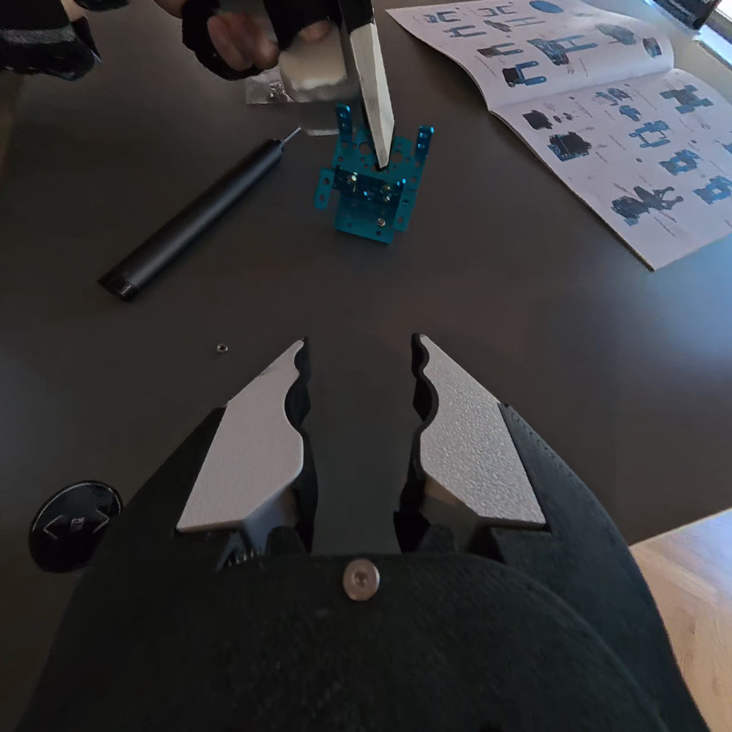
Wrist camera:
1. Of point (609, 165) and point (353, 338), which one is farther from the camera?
point (609, 165)
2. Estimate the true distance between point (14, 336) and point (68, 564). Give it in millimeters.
121
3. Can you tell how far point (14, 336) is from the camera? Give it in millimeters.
162
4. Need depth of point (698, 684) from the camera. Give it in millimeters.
994
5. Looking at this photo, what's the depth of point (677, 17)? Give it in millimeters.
1702
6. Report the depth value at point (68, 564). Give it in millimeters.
127
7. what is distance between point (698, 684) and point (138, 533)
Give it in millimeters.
1767
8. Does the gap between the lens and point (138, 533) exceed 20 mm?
yes
